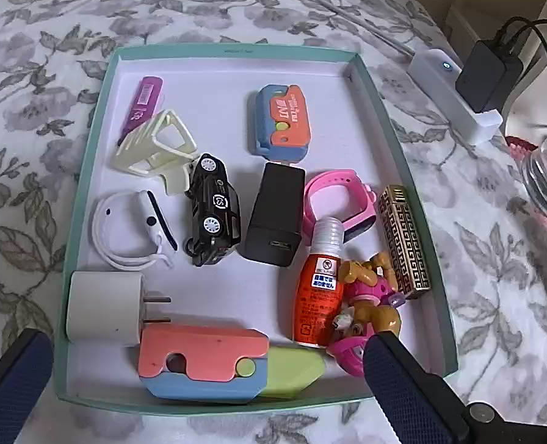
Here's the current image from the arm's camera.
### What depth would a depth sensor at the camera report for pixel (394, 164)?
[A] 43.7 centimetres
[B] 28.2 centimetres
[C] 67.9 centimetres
[B]

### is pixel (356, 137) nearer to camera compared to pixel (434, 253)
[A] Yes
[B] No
[B]

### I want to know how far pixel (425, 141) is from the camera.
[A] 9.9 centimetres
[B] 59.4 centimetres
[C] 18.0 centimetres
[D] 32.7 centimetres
[D]

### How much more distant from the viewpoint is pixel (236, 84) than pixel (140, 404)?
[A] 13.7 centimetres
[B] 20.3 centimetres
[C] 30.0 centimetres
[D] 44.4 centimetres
[A]

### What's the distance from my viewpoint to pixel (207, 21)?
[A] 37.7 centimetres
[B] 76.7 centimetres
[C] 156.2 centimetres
[A]

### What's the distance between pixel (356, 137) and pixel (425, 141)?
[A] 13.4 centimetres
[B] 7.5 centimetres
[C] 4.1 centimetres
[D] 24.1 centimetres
[B]

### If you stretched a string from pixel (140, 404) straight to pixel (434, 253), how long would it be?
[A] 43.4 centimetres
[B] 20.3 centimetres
[B]

